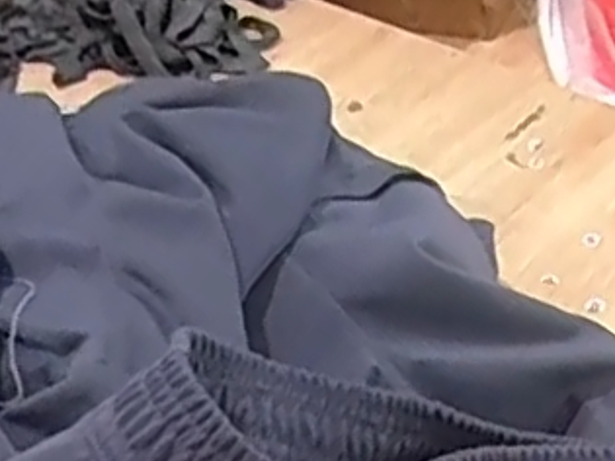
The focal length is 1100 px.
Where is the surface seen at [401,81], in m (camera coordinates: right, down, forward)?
(0.075, -0.118, 0.874)

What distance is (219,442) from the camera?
12.80 inches

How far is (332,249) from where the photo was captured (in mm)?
477

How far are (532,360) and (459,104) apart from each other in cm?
37.6

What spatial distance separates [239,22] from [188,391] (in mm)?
701

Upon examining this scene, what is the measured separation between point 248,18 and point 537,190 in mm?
346

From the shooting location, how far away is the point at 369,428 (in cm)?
39.4

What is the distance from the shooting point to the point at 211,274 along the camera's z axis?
17.81 inches

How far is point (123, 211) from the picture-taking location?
1.527ft

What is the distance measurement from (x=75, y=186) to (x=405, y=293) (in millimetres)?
145

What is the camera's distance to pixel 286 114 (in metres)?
0.54

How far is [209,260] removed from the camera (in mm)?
454

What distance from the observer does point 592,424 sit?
0.51 m

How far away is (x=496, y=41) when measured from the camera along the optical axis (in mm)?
959

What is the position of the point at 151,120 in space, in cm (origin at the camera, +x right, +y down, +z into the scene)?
(-6.5, -4.7, 50.2)

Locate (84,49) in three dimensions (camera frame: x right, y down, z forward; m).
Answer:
(-0.180, -0.150, 0.986)

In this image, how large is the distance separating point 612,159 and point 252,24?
0.36 metres
